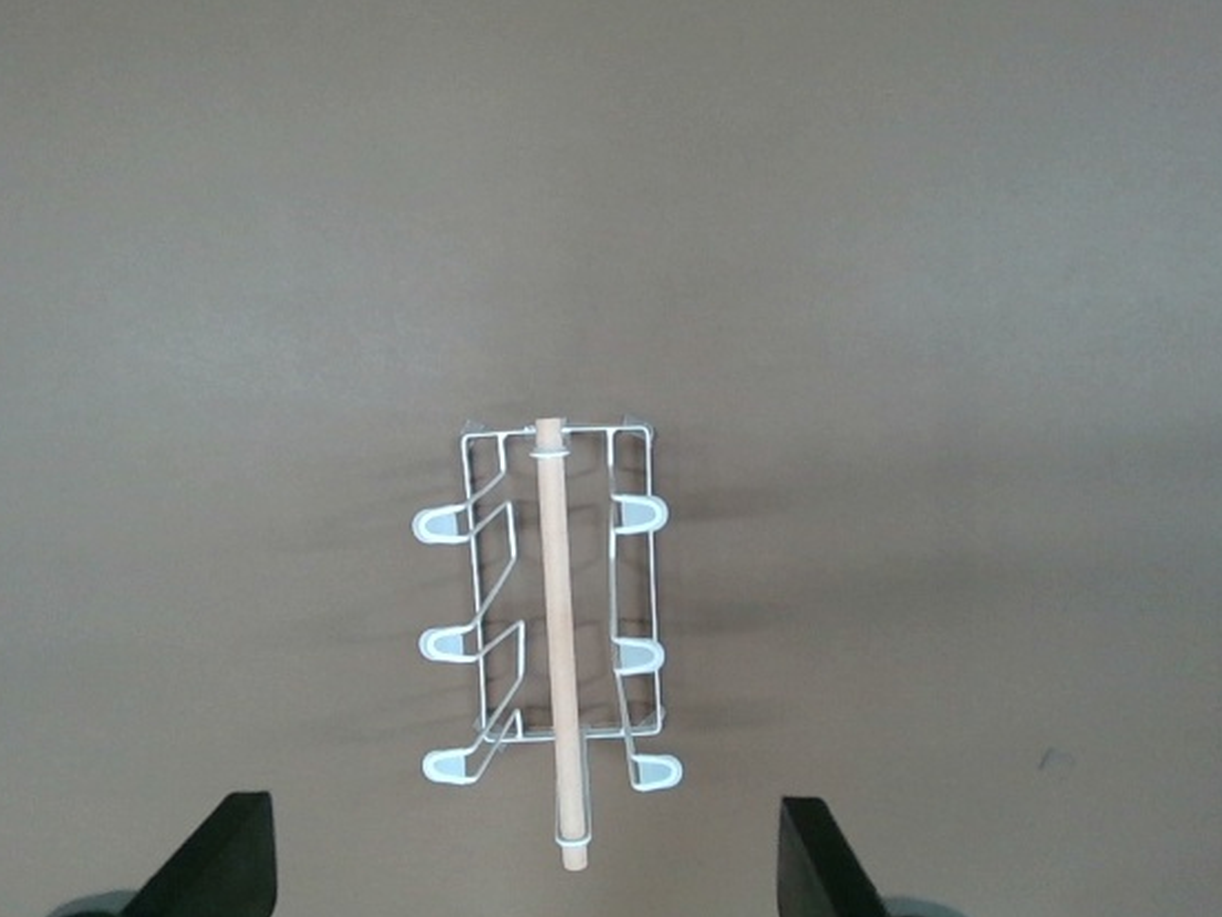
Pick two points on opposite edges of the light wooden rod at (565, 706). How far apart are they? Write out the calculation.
True size ~ 25.3 cm
Opposite edges: (546, 419), (576, 870)
Size in pixels = sqrt((576 - 546)**2 + (870 - 419)**2) = 452 px
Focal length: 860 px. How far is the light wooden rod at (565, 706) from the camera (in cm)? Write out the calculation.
Depth = focal length * true size / size in pixels = 860 * 25.3 / 452 = 48.1 cm
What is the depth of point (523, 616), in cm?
63.4
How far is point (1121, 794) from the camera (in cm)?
65.8
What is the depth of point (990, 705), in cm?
64.7
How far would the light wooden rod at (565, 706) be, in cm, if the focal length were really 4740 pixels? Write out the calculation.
Depth = focal length * true size / size in pixels = 4740 * 25.3 / 452 = 265.3 cm
